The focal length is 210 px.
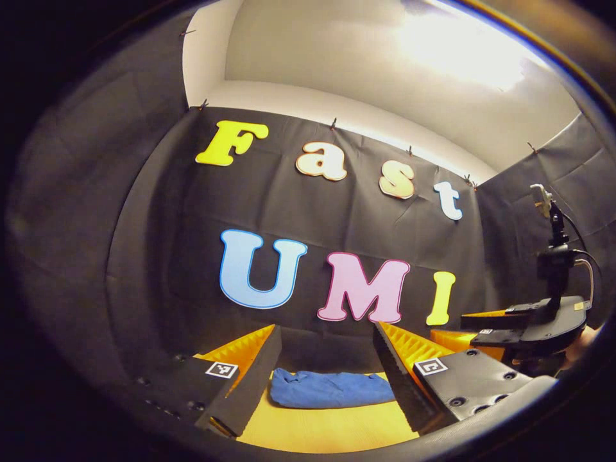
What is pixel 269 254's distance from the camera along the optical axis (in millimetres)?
715

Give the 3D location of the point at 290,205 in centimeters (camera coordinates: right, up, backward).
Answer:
(-6.8, 10.9, -77.0)

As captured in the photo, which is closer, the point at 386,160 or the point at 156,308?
the point at 156,308

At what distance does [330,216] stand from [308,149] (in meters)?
0.37

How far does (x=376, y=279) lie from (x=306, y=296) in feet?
0.90

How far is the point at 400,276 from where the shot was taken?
0.74 meters

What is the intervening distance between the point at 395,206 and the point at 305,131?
576 mm

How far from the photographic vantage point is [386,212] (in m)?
0.81

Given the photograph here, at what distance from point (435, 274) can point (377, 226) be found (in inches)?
13.90

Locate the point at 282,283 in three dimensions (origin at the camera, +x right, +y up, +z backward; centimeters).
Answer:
(-9.2, -20.8, -68.8)

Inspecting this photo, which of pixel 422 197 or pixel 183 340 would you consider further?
pixel 422 197

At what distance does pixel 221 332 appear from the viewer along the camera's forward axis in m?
0.62

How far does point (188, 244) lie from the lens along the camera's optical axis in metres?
0.70

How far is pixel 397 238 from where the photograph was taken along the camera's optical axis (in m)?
0.79

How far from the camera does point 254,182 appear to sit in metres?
0.78

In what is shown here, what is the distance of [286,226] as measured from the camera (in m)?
0.75

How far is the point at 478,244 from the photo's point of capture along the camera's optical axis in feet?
2.57

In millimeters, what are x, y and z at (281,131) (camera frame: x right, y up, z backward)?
(-133, 533, -858)

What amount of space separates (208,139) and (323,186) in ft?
2.06

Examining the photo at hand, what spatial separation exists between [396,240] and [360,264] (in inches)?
7.74
